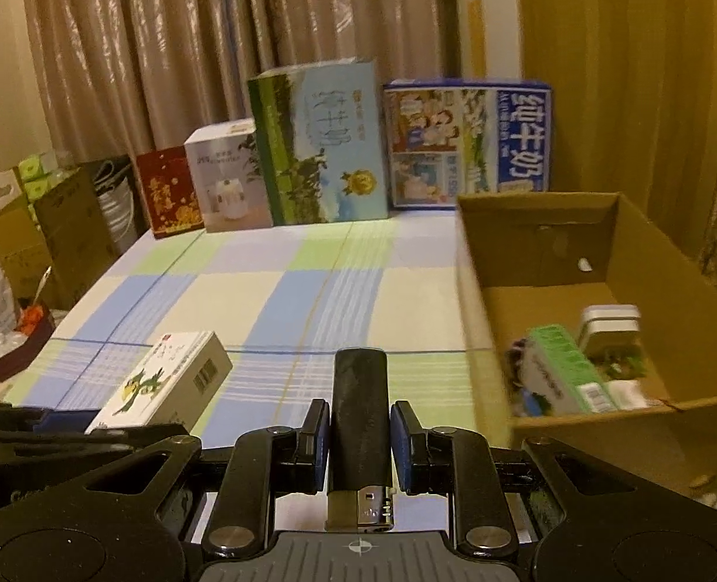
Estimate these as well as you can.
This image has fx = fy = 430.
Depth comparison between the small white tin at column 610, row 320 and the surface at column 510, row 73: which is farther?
the surface at column 510, row 73
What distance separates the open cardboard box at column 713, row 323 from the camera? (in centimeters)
about 28.4 centimeters
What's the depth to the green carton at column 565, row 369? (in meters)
about 0.297 meters
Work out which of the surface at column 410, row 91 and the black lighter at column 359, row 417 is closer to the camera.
the black lighter at column 359, row 417
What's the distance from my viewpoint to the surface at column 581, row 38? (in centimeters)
about 63.0 centimeters
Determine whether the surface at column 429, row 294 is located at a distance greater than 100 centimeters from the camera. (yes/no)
no
